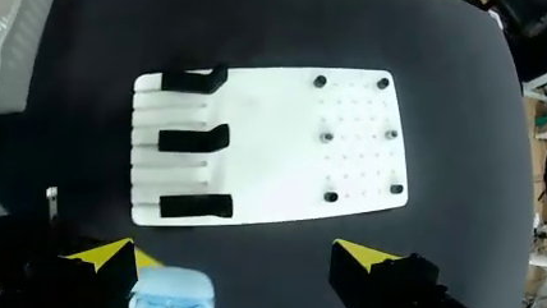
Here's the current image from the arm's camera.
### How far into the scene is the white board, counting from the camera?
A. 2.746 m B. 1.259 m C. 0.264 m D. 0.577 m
C.

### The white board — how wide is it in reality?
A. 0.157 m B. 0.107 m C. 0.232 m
A.

